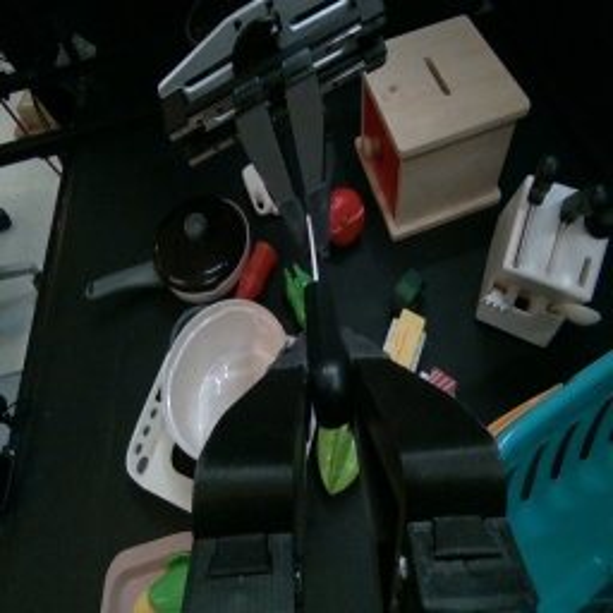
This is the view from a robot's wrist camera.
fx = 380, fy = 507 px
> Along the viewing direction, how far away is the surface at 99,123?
0.830 m
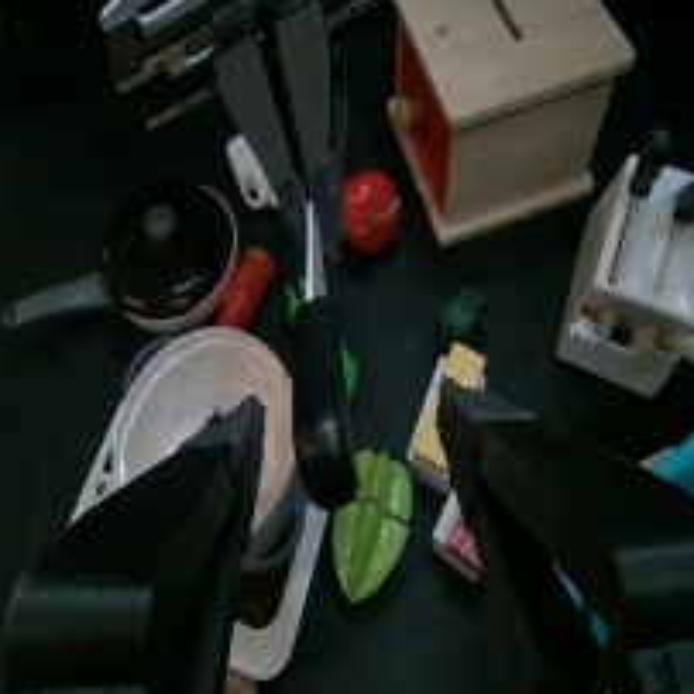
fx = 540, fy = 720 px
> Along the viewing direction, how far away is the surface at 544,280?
0.602 m
